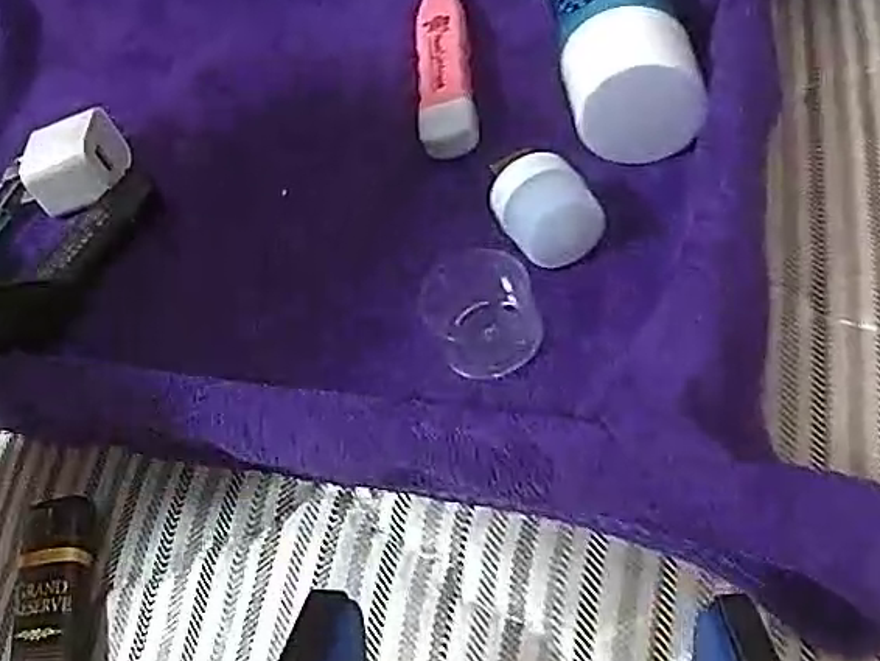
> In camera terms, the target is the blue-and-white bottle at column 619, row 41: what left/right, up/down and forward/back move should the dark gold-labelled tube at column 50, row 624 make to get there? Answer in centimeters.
14.5 cm right, 15.0 cm up and 2.0 cm forward.
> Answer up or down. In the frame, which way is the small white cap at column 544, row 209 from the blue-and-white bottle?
Down.
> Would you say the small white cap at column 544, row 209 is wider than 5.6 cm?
No.
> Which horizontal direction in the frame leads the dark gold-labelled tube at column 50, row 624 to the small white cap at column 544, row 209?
Right.
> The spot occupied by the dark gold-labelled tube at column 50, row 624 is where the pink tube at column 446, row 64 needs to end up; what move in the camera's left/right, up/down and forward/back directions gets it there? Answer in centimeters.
9.7 cm left, 15.9 cm down and 6.7 cm back.
